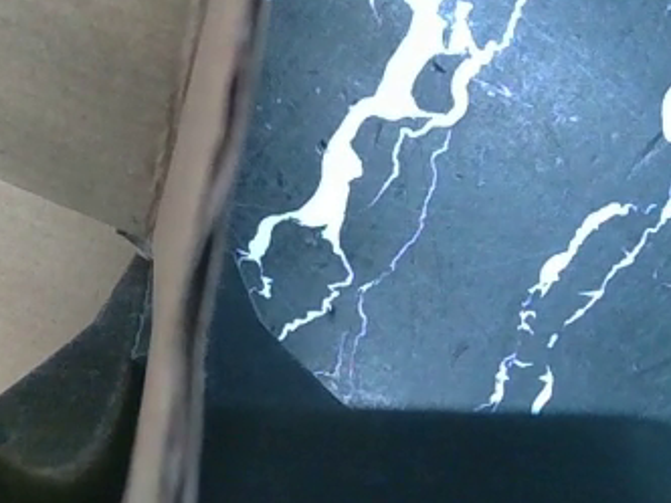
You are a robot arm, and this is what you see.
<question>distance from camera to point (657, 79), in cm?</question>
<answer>19.1</answer>
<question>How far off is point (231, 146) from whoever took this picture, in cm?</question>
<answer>18.4</answer>
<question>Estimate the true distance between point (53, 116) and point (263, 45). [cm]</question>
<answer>4.7</answer>
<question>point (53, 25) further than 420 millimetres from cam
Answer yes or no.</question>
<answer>No</answer>
